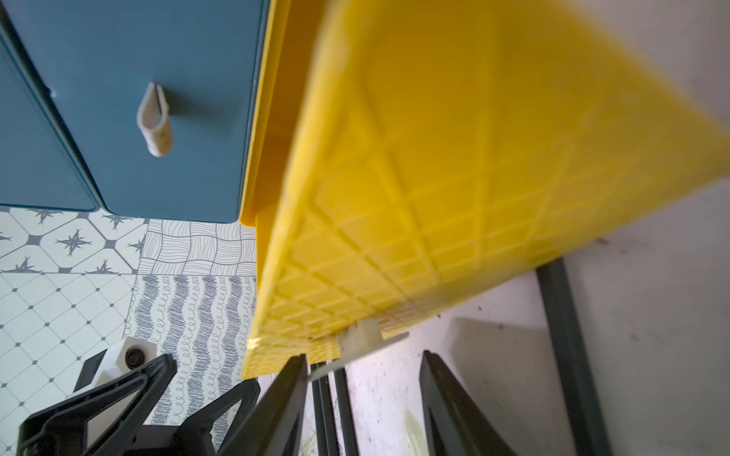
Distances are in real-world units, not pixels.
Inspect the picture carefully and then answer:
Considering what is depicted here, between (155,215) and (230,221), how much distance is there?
0.044 m

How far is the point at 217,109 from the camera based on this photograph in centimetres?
11.4

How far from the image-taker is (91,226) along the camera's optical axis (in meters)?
0.546

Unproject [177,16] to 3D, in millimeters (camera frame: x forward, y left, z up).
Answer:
(84, 61, 64)

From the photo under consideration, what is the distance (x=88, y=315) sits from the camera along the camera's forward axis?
49.8 cm

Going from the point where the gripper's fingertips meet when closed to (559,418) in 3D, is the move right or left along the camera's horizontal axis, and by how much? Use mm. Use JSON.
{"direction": "right", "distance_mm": 51}

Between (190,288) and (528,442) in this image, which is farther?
(190,288)

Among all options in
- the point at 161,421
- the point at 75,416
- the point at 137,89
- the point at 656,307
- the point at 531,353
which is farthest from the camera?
the point at 161,421

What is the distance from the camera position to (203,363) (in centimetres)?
55.5

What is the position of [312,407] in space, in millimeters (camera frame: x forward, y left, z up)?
(238, 46, -161)

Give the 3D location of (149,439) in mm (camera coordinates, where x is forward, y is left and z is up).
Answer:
(200, 166, -159)

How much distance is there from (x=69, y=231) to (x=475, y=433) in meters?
0.785

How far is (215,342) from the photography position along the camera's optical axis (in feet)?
1.894

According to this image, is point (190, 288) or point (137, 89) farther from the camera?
point (190, 288)

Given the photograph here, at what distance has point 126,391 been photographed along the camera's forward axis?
0.524 ft

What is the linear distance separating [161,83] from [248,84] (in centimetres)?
3.3

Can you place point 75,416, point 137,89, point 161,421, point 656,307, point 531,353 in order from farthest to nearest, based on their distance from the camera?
1. point 161,421
2. point 75,416
3. point 137,89
4. point 531,353
5. point 656,307

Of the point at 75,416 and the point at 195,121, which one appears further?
the point at 75,416

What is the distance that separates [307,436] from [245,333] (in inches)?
17.13

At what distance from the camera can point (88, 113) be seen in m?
0.106

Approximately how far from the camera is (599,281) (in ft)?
0.204

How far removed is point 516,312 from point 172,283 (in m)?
0.697

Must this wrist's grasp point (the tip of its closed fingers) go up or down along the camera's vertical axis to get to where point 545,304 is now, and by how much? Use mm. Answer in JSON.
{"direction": "up", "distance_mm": 30}

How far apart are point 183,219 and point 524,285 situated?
199mm

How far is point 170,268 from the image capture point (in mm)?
585

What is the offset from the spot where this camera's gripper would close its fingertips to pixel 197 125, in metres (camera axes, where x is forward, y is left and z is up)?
(0.024, 0.077, 0.093)

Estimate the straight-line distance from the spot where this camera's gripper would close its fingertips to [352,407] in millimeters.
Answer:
99
